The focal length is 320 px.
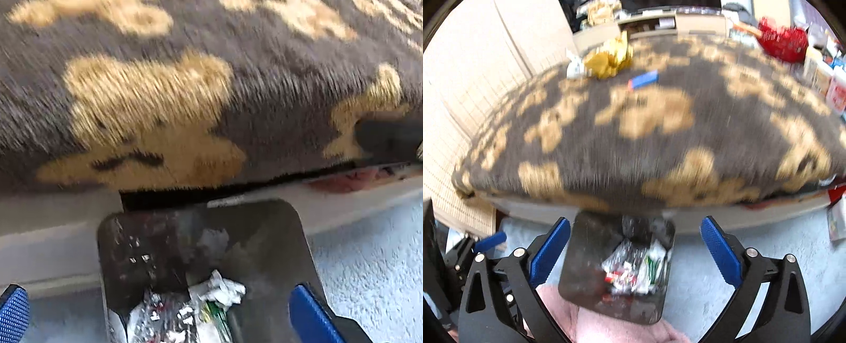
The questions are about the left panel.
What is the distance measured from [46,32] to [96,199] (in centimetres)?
17.0

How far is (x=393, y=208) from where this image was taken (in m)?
0.685

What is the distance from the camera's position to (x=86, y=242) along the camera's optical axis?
0.291 m

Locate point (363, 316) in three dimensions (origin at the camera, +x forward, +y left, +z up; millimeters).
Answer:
(513, -299, -263)

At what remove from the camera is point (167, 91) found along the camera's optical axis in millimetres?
146

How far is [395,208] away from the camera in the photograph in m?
0.685

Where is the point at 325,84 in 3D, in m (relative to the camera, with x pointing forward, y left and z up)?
(0.181, -0.070, 0.053)

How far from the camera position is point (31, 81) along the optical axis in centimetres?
12.3

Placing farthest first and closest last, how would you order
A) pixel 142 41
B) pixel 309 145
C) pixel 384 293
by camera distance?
pixel 384 293 > pixel 309 145 > pixel 142 41

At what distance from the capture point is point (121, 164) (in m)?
0.171

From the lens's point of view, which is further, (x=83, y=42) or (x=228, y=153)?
(x=228, y=153)

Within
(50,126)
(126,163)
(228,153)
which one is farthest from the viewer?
(228,153)

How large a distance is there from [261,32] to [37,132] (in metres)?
0.140

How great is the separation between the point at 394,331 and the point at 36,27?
2.324 feet

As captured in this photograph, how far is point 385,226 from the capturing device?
64.7 centimetres

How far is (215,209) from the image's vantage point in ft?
0.966

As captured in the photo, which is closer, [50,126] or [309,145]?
[50,126]

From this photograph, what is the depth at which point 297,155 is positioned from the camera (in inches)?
9.31

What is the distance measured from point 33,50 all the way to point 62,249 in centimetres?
22.0

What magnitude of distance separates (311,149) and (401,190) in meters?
0.561

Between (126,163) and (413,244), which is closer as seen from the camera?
(126,163)

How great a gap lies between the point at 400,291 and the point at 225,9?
2.111ft

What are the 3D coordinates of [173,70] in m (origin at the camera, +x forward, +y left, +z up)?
(0.146, 0.017, 0.048)
